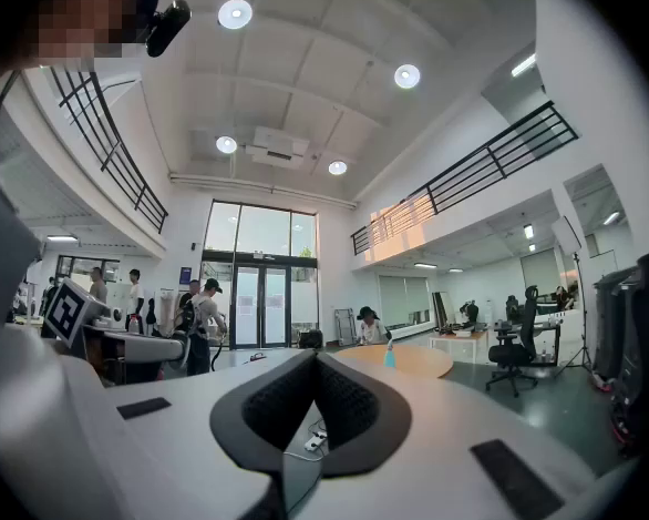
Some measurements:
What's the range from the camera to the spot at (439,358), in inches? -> ~39.4 inches.
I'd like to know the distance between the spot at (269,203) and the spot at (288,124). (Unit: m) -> ~2.406 meters.
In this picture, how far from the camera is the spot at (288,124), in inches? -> ~152.9 inches.
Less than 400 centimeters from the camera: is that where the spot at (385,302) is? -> No.
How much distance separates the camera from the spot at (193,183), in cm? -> ~385.3 centimeters.
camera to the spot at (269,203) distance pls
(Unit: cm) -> ~511.1 centimeters.
